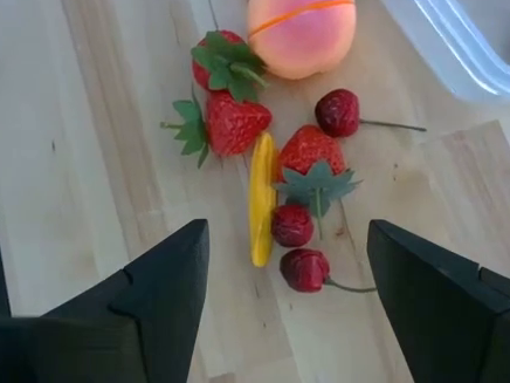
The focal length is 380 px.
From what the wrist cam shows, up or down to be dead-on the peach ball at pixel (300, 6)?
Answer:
up
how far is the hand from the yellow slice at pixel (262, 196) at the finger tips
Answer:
7.8 centimetres
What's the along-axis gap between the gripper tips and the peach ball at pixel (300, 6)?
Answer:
8.4 centimetres
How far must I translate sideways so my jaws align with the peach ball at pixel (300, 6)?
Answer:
0.5 centimetres to the right
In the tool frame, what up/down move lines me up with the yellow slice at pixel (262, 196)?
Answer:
2.1 centimetres down
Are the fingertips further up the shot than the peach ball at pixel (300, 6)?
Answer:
no
